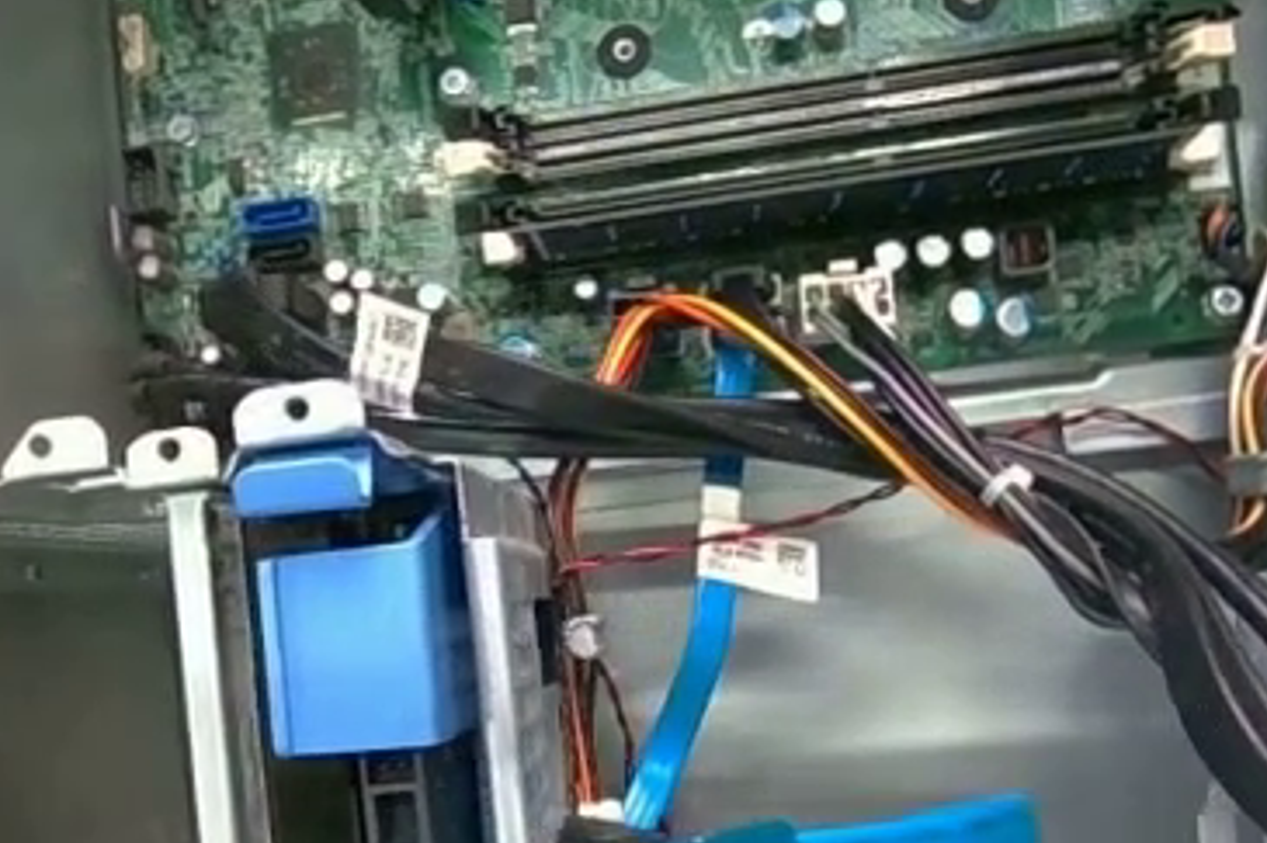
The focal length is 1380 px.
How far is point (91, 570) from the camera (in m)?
0.298
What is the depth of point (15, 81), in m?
0.266
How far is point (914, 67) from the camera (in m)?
0.293
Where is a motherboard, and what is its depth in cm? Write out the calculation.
Location: (522, 39)
Opposite edges: (123, 64), (1230, 64)
Apparent size = 1230 - 123 = 1107 px
Real size ~ 24.1 cm
Depth = focal length * real size / apparent size = 1380 * 24.1 / 1107 = 30.0 cm
